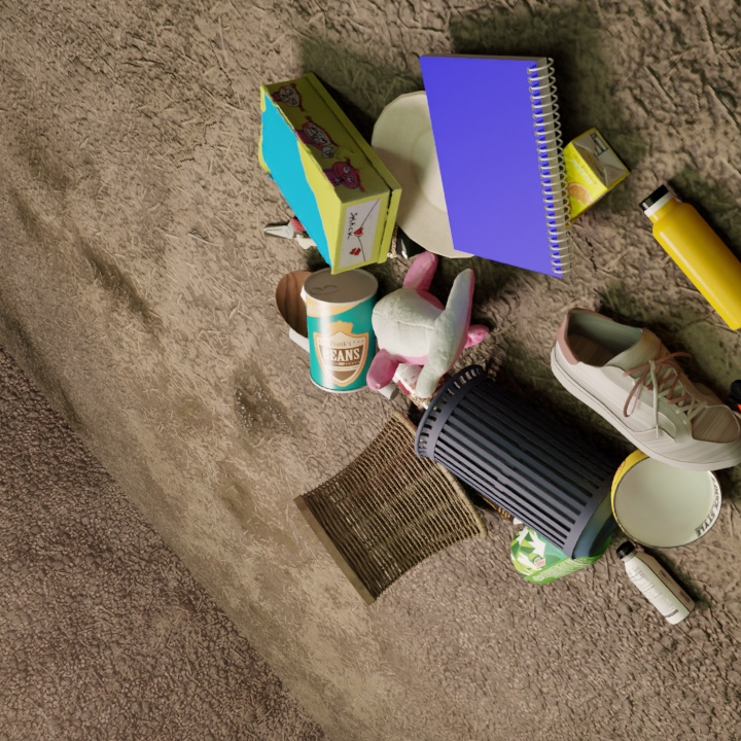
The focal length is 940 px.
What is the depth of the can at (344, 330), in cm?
130.0
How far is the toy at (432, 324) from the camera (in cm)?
115.8
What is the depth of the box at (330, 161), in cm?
111.0
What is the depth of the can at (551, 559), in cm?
126.3
